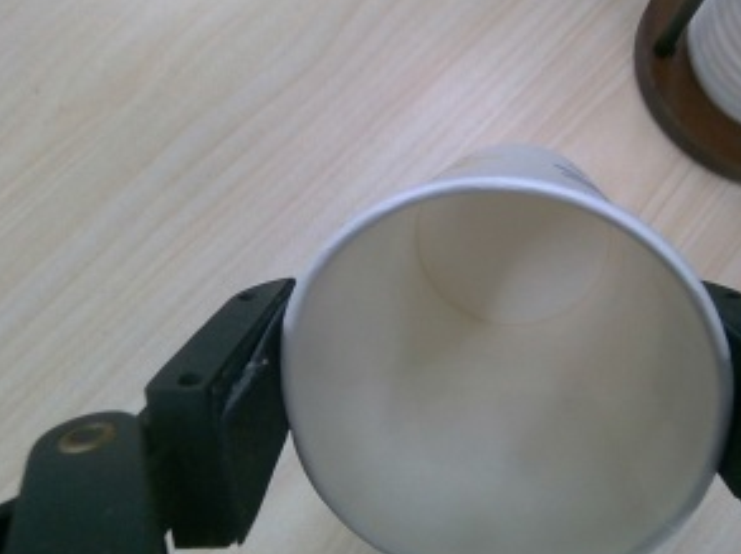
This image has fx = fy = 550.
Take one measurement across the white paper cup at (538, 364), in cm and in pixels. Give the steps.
Physical size ≈ 6.2 cm
Endpoints: (313, 484), (698, 280)
Size in pixels = sqrt((698 - 313)^2 + (484 - 280)^2) = 436 px
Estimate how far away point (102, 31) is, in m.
0.219
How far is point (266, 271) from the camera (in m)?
0.200
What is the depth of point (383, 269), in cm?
11.4
